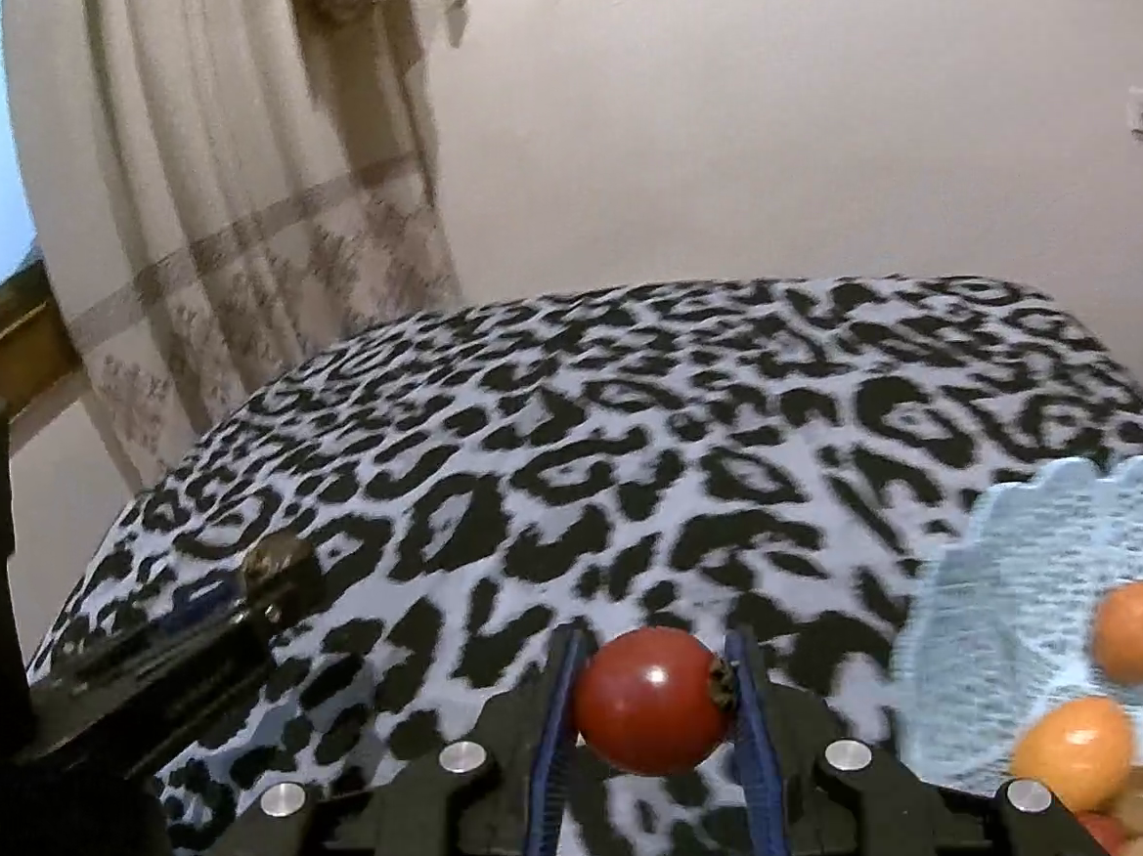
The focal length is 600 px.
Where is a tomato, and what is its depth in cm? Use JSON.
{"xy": [647, 706], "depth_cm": 10.0}
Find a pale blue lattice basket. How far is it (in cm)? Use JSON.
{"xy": [989, 649], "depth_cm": 18.1}
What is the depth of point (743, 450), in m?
0.31
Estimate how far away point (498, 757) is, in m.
0.08
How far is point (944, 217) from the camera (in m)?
0.94
